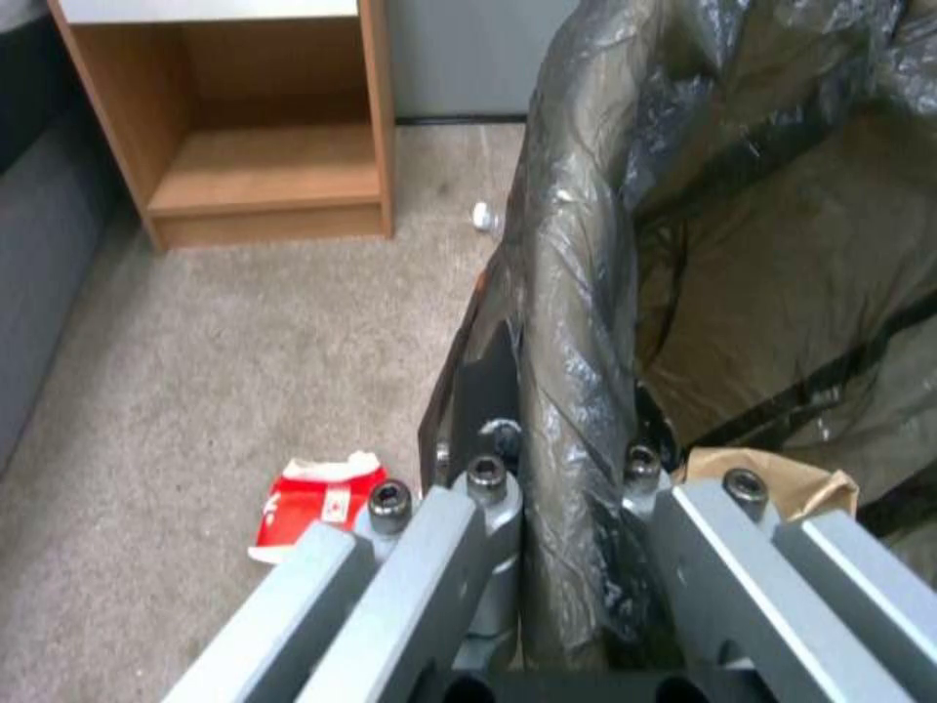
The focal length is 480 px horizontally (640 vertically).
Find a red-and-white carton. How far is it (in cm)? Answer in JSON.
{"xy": [311, 494], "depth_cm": 50.1}
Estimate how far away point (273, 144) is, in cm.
82.8
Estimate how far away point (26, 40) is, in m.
0.571
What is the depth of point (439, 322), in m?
0.686
